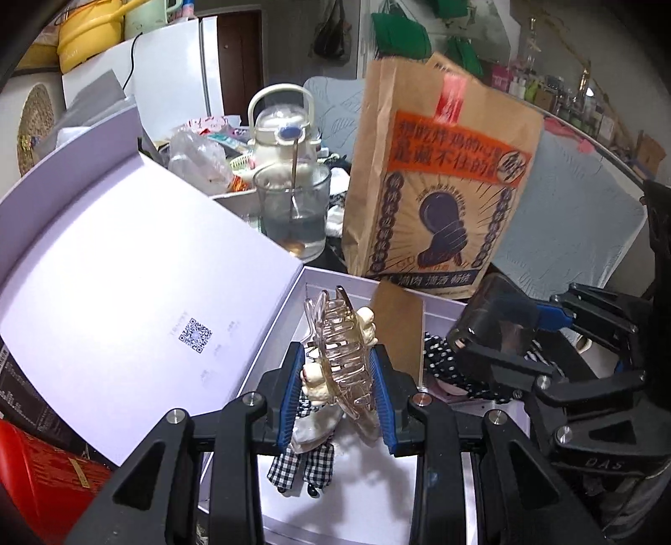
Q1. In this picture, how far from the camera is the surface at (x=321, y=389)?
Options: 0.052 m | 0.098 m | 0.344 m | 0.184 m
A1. 0.098 m

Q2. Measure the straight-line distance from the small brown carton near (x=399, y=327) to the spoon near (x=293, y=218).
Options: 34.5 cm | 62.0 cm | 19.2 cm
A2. 19.2 cm

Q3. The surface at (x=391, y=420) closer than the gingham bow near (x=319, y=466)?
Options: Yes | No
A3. Yes

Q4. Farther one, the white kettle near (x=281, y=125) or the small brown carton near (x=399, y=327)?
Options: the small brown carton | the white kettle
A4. the white kettle

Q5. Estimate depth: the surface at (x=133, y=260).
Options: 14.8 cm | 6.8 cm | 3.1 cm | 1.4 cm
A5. 14.8 cm

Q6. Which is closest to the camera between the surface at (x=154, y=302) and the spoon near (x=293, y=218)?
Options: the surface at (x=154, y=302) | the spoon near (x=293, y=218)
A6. the surface at (x=154, y=302)

